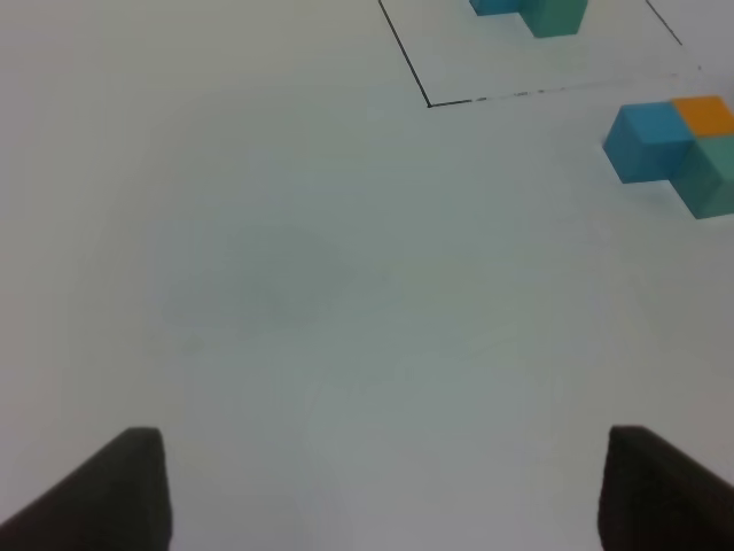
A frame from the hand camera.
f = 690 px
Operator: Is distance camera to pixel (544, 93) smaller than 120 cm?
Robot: yep
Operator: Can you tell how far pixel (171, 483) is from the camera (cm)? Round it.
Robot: 34 cm
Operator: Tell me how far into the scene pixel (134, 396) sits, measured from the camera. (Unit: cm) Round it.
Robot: 36 cm
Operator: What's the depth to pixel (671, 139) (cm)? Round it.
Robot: 46 cm
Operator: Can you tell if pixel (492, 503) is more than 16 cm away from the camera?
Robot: yep
